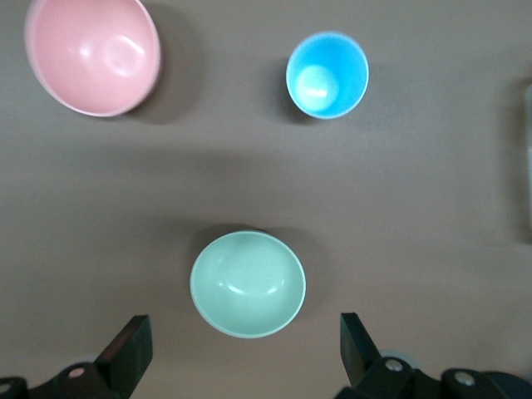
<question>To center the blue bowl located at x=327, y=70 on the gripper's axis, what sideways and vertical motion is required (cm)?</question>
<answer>Right 8.0 cm; up 18.2 cm</answer>
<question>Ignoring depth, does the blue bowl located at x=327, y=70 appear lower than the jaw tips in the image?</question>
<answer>No</answer>
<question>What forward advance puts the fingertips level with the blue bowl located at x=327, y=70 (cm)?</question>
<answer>21.7 cm</answer>
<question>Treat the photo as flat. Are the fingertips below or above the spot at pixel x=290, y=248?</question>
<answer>Below</answer>
